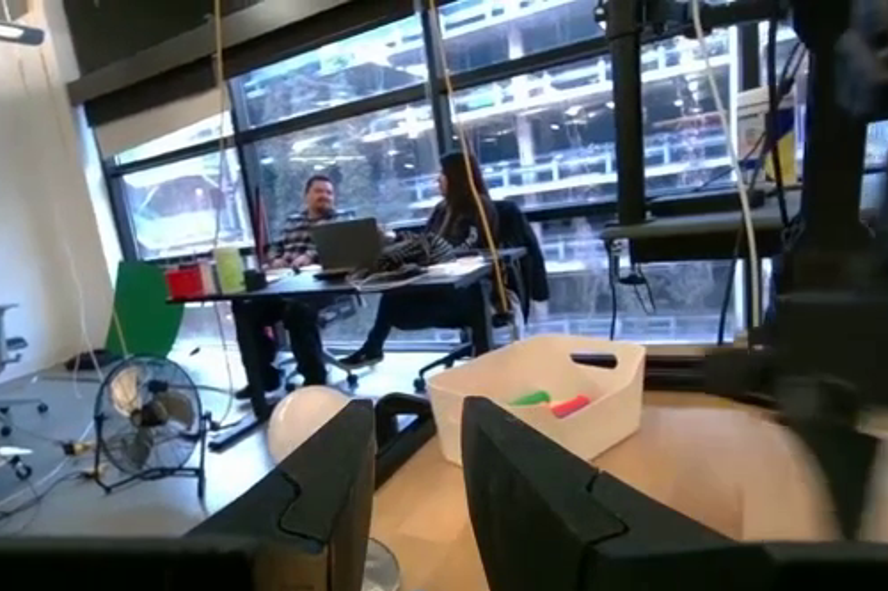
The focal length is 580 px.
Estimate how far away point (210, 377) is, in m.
3.65
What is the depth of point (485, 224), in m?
2.48
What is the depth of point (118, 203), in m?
4.78
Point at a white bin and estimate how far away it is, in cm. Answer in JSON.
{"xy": [531, 366], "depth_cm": 65.6}
